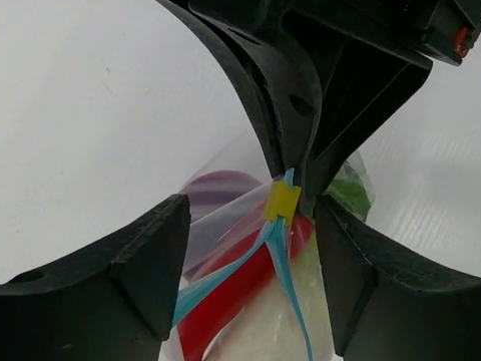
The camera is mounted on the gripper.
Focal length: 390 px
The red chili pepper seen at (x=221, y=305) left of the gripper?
yes
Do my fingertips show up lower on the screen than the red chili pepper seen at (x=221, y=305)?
no
